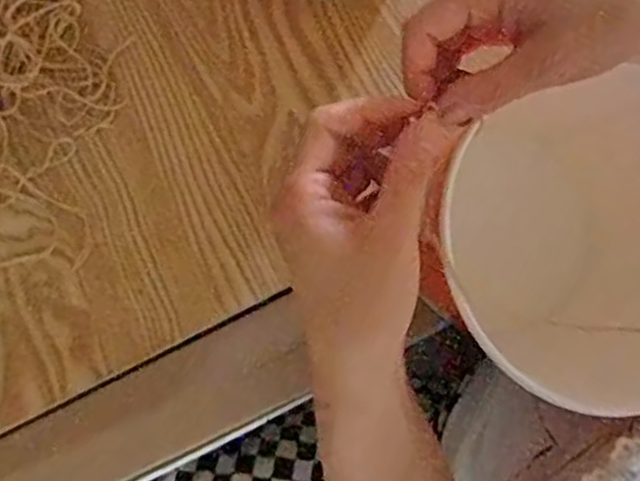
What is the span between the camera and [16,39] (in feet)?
1.409

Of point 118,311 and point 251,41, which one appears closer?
point 118,311

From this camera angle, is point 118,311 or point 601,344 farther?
point 118,311

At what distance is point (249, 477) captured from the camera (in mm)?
558

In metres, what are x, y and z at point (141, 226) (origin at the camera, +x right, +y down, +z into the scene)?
(-0.114, -0.010, 0.433)

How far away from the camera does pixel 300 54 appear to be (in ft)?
1.527

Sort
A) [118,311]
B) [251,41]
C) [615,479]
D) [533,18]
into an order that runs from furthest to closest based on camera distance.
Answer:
[251,41], [118,311], [615,479], [533,18]

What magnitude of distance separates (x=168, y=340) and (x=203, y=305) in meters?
0.029

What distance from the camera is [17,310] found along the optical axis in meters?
0.415

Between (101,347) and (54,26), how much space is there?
21.3cm

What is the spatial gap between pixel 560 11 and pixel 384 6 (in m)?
0.219

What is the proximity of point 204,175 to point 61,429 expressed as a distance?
16.9 centimetres

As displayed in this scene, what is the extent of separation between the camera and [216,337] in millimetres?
423

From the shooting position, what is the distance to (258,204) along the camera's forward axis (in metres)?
0.441

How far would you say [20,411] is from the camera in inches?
15.94

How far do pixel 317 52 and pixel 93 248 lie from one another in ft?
0.657

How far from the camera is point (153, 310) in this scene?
0.423 meters

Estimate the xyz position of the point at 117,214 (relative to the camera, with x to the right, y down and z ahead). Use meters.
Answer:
(-0.129, -0.018, 0.432)

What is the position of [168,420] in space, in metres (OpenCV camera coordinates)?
(-0.088, 0.102, 0.414)

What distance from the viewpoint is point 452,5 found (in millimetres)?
279

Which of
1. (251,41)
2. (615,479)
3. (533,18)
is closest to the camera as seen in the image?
(533,18)

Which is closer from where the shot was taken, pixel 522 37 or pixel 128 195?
pixel 522 37
